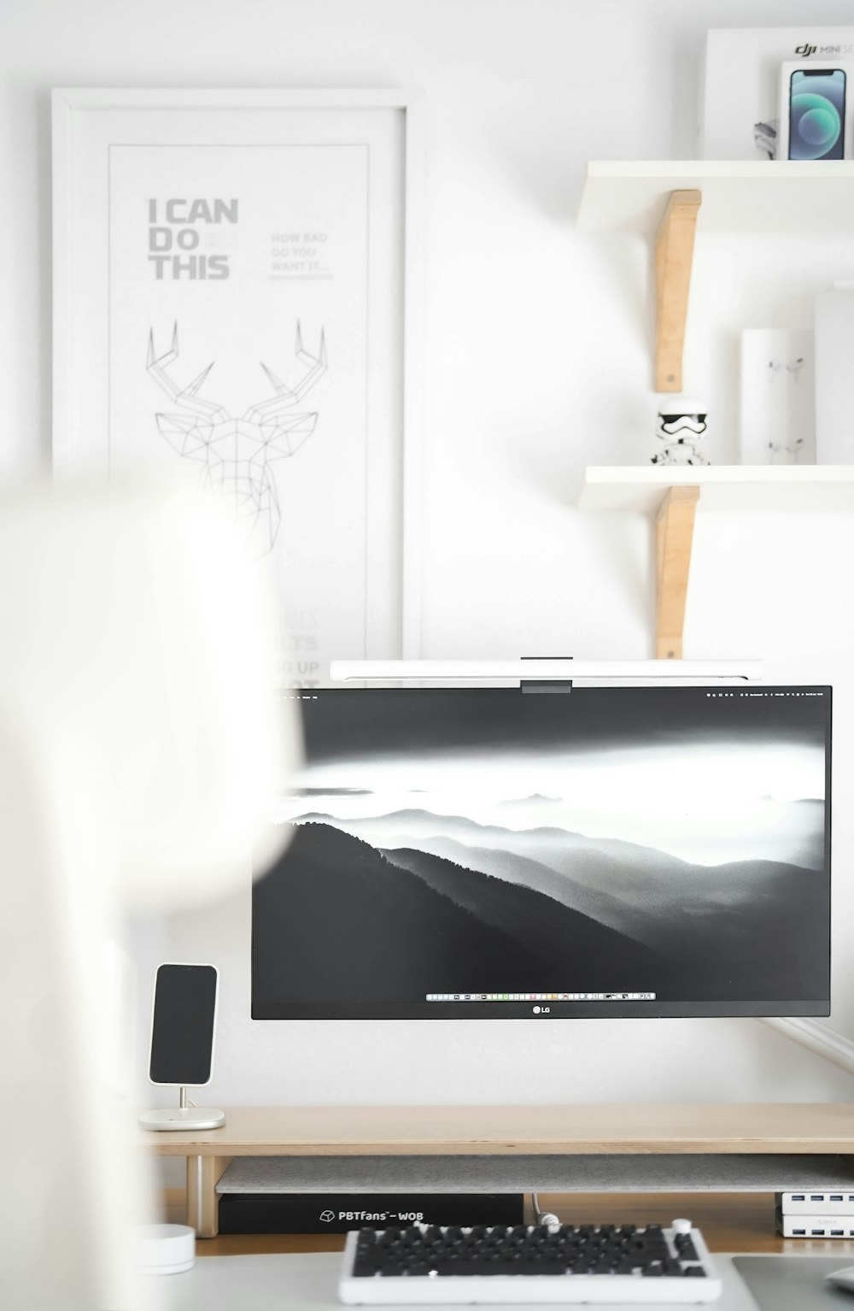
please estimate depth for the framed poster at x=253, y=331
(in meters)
2.333
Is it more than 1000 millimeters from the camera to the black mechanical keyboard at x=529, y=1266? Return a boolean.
True
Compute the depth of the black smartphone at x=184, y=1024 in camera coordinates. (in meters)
2.094
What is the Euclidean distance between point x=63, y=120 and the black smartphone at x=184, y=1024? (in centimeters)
109.0
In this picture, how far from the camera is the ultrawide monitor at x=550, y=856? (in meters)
2.132
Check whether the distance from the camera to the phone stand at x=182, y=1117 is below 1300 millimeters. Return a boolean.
False
